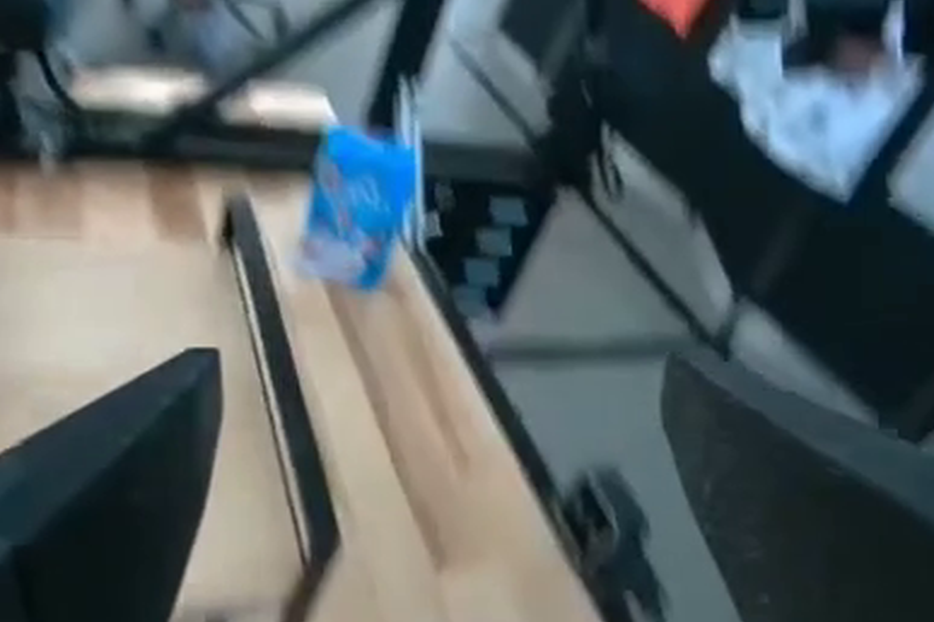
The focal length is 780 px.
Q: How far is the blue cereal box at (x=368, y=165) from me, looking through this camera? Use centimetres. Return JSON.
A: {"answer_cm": 59.9}
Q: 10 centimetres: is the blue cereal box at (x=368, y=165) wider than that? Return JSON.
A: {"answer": false}
